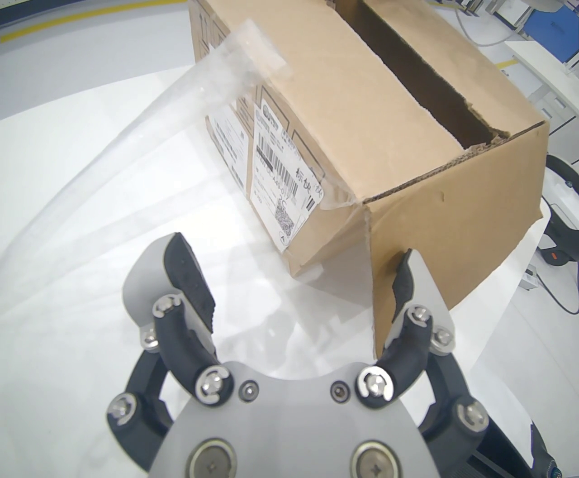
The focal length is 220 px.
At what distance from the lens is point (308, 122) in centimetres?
12.6

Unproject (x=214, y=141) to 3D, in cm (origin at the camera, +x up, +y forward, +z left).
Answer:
(13.7, 29.6, 11.1)

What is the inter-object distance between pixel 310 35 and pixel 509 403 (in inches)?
66.49

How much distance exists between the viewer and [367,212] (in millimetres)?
99

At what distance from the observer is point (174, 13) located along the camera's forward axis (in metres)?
1.422

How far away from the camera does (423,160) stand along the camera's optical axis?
113mm

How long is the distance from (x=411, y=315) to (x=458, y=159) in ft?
0.299

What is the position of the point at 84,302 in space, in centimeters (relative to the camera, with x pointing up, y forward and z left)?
(-6.1, 19.7, 20.4)

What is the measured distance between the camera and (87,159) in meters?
0.244

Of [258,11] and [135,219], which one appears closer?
[258,11]

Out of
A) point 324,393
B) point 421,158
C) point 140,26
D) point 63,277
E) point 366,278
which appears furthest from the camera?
point 140,26

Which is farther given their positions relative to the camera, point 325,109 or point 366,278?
point 366,278

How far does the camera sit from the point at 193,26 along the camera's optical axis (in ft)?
0.632

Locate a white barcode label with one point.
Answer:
[281,181]

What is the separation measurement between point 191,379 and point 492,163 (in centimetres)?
18.9

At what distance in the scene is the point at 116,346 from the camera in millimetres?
192

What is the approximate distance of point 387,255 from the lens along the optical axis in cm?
11.4

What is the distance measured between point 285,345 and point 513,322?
1.531 meters
